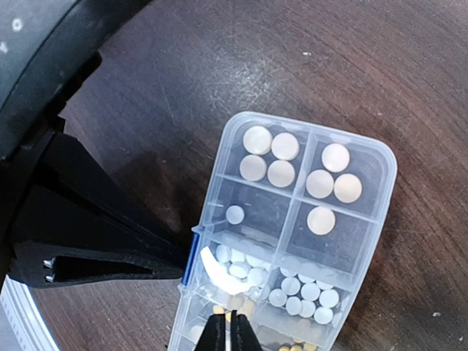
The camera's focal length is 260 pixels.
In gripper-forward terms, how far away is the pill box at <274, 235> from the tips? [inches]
approx. 1.0 in
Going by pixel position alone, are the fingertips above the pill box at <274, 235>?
no
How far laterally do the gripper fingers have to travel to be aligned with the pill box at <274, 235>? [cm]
right by 1.9 cm
